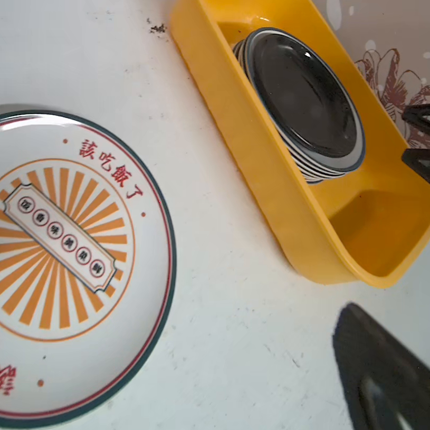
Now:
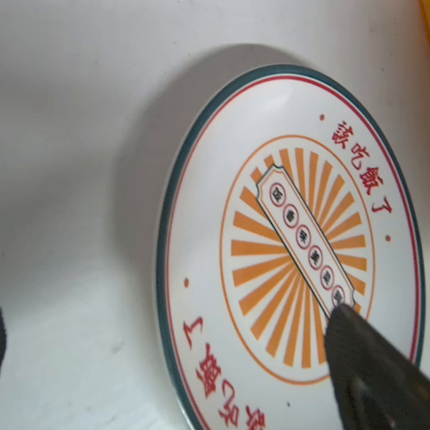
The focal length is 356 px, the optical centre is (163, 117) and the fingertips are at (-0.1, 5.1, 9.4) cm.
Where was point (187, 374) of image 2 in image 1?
out of view
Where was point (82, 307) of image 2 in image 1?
out of view
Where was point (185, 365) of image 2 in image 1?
out of view
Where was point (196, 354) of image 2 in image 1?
out of view
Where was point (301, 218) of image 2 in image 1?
[52, 217]
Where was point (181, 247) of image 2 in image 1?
out of view
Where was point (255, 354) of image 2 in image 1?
[6, 326]
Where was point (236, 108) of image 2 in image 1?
out of view
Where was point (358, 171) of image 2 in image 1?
[109, 172]
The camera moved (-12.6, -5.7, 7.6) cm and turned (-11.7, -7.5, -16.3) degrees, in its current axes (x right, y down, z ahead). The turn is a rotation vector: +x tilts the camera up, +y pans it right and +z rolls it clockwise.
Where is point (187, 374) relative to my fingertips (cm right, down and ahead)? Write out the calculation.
Match in image 1: out of view, so can't triangulate
Depth by eye: about 13.3 cm
Right of the camera: about 0.9 cm
Down from the camera: about 9.0 cm
Offset = (right, down, depth) - fingertips = (0.9, 9.0, 13.3) - (-0.1, 5.1, 9.4) = (1.0, 3.9, 3.9) cm
Between the fingers? no
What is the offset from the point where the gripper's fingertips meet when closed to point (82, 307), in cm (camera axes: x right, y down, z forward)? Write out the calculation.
Match in image 1: out of view, so can't triangulate
Depth by eye: about 13.1 cm
Right of the camera: about -3.0 cm
Down from the camera: about 6.5 cm
Offset = (right, down, depth) - fingertips = (-3.0, 6.5, 13.1) - (-0.1, 5.1, 9.4) = (-2.9, 1.4, 3.7) cm
Between the fingers? no
